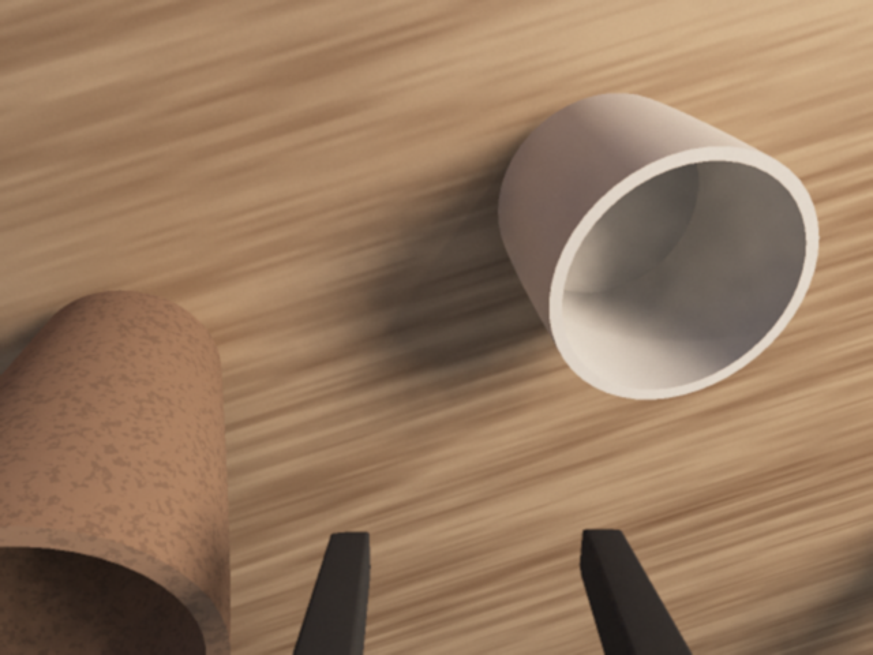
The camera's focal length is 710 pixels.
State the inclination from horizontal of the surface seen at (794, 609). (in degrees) 0°
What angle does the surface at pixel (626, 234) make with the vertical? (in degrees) 90°
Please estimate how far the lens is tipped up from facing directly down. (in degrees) 33°
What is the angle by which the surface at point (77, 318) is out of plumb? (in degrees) 6°
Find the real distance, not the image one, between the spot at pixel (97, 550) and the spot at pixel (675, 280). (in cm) 17.6 centimeters
